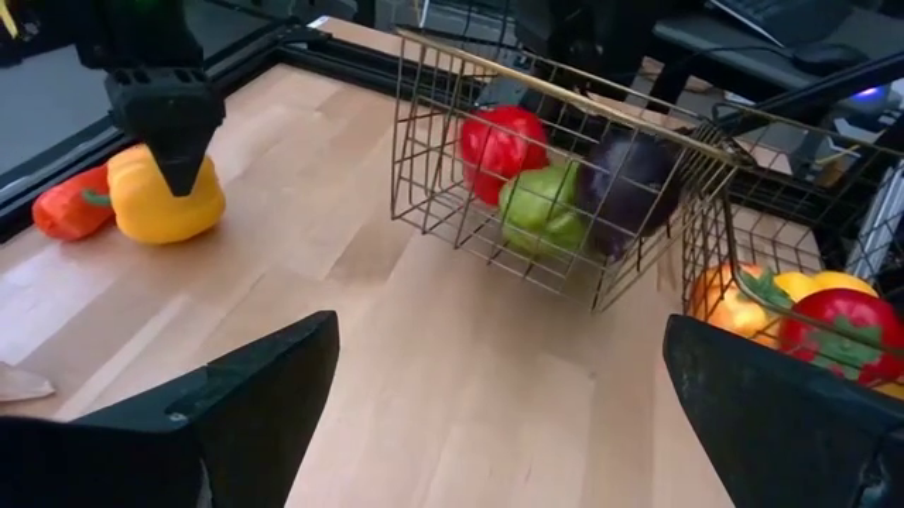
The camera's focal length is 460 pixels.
If the right half of the photo were blacked out, could you still see the yellow pepper located at x=161, y=219?
Options: yes | no
-> yes
Scanning the image like a line of English text, which would you come to first, the yellow pepper located at x=161, y=219 or the red bell pepper located at x=500, y=154?
Options: the yellow pepper | the red bell pepper
-> the yellow pepper
